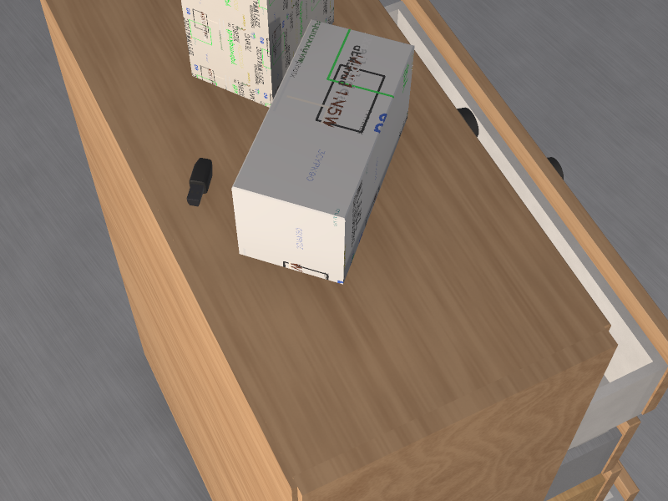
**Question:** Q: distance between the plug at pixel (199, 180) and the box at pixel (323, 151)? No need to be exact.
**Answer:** 10 centimeters

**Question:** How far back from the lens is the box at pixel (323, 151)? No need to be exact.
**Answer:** 65 centimeters

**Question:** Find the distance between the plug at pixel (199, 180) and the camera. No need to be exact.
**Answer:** 72 centimeters

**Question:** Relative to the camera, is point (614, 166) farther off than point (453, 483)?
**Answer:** yes

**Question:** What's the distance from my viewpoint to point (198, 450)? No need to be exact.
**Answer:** 115 centimeters

